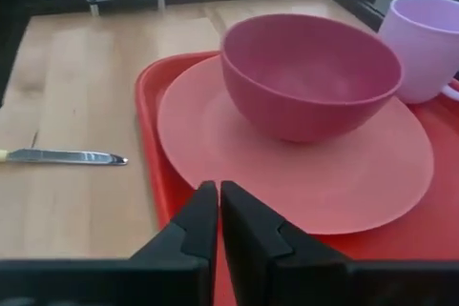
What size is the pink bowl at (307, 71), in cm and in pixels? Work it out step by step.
True size: about 14.0 cm
Opposite edges: (223, 78), (400, 78)
Size in the image = 400 - 223 = 177 px
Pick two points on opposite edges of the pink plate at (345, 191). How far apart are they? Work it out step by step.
True size: about 23.3 cm
Opposite edges: (157, 120), (429, 183)
Size in the image = sqrt((429 - 157)^2 + (183 - 120)^2) = 279 px
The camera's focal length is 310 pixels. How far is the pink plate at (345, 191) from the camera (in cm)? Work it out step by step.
Distance from the camera = focal length * true size / size in the image = 310 * 23.3 / 279 = 25.9 cm
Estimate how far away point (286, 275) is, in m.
0.06
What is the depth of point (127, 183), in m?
0.27
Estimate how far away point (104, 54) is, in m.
0.41
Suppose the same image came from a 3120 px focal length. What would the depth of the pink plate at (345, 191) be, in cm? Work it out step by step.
Distance from the camera = focal length * true size / size in the image = 3120 * 23.3 / 279 = 260.6 cm
